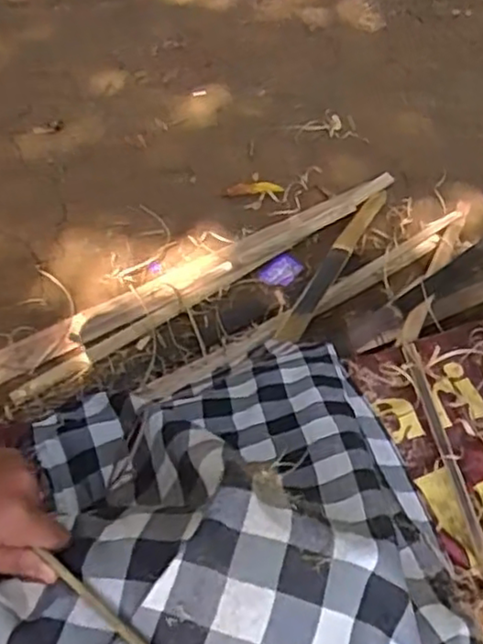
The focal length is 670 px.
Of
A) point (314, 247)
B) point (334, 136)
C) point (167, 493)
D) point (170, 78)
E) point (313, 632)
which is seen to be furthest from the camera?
point (170, 78)

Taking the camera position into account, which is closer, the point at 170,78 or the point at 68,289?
the point at 68,289

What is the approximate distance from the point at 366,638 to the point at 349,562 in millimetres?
51

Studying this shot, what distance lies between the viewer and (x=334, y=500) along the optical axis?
0.513 metres

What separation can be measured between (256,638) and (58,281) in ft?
3.595

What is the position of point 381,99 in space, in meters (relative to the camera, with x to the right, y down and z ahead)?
(0.333, -0.529, 1.543)

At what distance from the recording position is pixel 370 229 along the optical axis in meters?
1.340

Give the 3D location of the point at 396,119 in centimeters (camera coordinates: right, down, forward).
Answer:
(36.1, -47.2, 151.6)

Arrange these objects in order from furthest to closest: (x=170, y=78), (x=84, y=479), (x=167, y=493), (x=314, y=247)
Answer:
(x=170, y=78), (x=314, y=247), (x=84, y=479), (x=167, y=493)

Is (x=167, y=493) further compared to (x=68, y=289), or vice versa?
(x=68, y=289)

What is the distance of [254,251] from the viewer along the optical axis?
4.424 feet

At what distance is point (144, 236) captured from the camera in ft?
4.610

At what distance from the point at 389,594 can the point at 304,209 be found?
104.8 cm

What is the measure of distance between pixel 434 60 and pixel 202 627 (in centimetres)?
151.7

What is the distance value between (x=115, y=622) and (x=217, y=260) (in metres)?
0.977

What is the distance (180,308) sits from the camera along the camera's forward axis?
1.305 m

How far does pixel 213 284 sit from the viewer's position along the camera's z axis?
131.4cm

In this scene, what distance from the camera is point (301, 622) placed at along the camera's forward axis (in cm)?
40.7

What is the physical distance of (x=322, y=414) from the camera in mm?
629

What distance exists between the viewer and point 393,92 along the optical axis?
5.074 ft

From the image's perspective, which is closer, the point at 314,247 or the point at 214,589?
the point at 214,589

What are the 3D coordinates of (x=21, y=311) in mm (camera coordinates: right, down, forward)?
(-430, -23, 1344)

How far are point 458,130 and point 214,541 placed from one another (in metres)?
1.271
